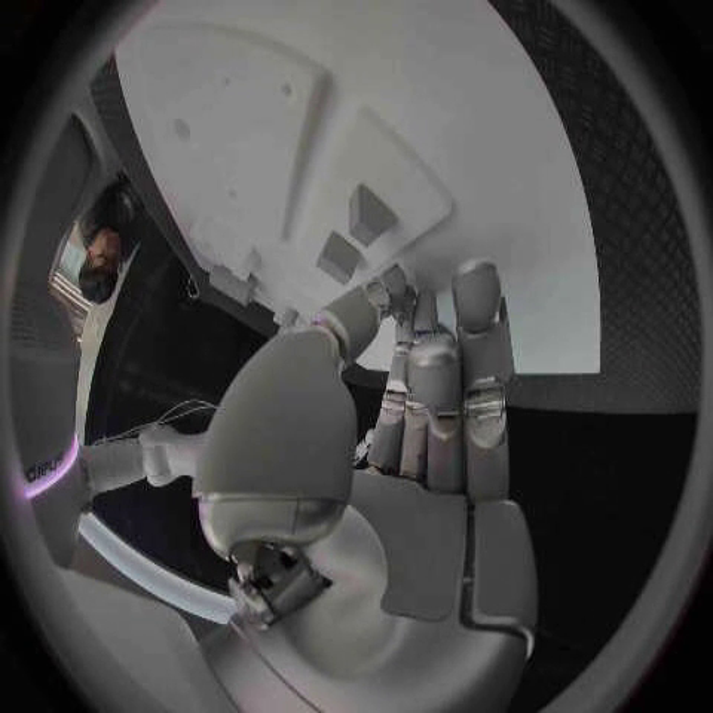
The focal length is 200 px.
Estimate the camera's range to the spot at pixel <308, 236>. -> approximately 13.0 centimetres
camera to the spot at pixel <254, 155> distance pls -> approximately 7.5 centimetres
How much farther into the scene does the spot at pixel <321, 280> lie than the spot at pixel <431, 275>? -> approximately 5.7 centimetres
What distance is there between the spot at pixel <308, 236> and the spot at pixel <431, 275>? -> approximately 8.7 centimetres
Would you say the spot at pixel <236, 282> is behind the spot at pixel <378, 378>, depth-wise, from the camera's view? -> no
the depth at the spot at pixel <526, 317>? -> approximately 10.5 centimetres
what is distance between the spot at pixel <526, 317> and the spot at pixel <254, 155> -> approximately 17.9 centimetres
